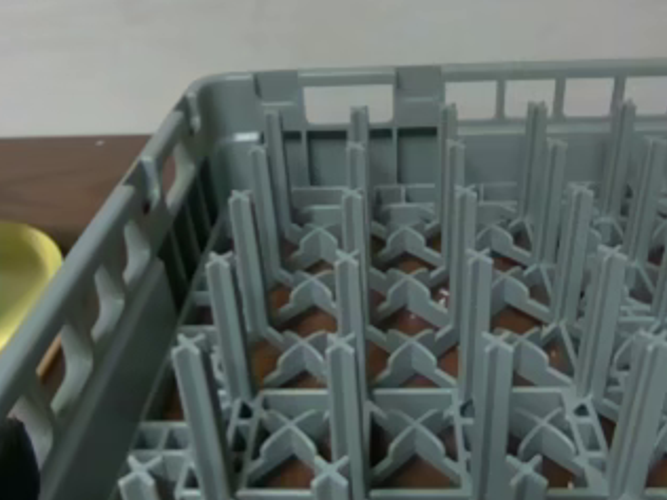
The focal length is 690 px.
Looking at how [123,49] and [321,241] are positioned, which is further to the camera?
[123,49]

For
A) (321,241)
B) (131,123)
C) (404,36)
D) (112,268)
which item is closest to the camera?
(112,268)

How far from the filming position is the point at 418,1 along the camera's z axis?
21.73 inches

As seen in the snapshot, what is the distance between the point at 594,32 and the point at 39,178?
1.554 feet

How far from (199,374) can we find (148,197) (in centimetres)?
13.4

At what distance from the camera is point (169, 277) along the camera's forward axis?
0.37 meters

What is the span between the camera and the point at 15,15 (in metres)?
0.59

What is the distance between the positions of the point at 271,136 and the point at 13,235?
182 mm

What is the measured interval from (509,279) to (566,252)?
0.05m

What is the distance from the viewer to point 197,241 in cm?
42.5

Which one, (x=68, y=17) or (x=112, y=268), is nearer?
(x=112, y=268)

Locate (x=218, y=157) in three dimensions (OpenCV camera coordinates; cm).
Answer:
(-7.7, -6.3, 46.5)

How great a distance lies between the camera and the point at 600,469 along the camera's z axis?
0.910 feet

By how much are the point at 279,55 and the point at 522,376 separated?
37.3 centimetres

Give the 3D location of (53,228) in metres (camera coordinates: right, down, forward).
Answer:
(-0.199, -0.015, 0.495)

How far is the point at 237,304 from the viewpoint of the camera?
1.015ft

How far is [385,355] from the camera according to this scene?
0.35 metres

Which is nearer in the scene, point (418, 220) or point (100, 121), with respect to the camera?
point (418, 220)

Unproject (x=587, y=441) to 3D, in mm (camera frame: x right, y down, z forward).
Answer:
(108, 82, 290)

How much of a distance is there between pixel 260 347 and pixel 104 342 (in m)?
0.09

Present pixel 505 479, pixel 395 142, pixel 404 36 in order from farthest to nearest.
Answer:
pixel 404 36, pixel 395 142, pixel 505 479

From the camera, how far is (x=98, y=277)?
0.978 ft

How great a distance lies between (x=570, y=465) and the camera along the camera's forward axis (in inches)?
10.98
